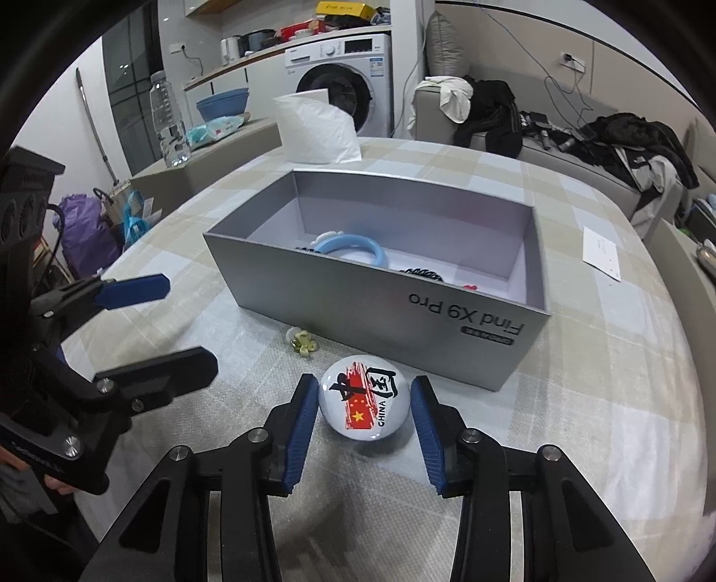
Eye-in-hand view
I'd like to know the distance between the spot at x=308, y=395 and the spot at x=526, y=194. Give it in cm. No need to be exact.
36cm

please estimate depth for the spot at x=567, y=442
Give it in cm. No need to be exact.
11cm

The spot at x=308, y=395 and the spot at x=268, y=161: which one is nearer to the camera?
the spot at x=308, y=395

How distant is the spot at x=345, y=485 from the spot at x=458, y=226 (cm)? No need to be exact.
17cm

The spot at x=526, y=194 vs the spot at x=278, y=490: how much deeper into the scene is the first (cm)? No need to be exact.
23cm

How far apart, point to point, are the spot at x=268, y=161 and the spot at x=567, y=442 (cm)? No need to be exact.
54cm

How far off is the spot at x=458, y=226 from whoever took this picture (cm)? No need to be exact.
17cm

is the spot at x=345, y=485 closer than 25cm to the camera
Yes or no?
yes

